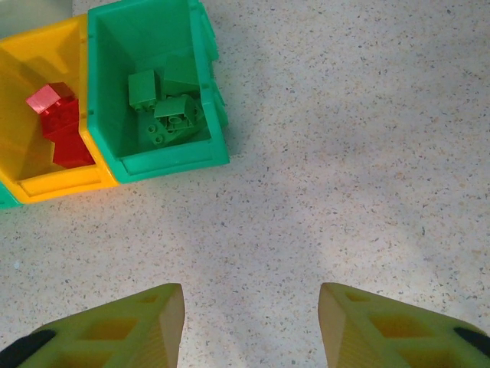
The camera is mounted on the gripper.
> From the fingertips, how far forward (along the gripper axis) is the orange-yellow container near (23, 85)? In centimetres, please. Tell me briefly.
Roughly 30.6 cm ahead of the tips.
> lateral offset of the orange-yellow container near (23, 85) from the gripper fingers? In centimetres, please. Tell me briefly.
That's 27.2 cm to the left.
